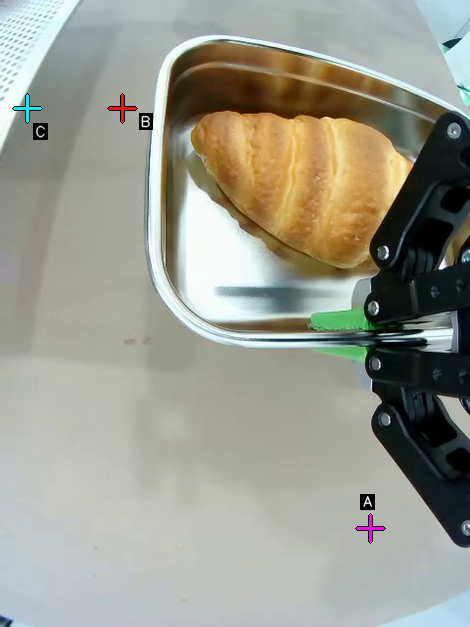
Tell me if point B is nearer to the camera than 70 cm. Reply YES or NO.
YES
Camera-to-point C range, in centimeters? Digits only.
29.3
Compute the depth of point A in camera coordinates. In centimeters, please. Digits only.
29.2
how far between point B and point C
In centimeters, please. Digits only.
11.8
